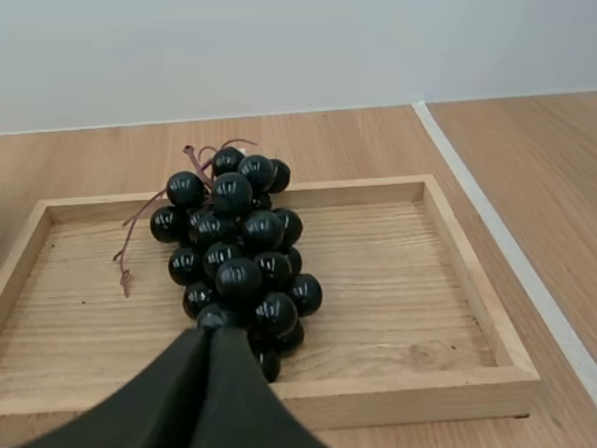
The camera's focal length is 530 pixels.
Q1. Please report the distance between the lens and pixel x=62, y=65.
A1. approximately 17.0 inches

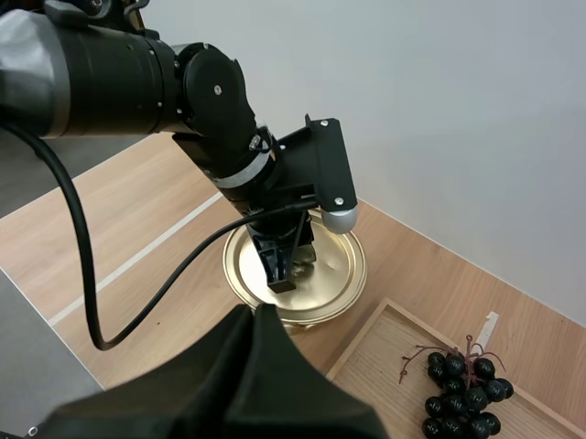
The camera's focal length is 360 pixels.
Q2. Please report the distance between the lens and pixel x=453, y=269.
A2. approximately 20.8 inches

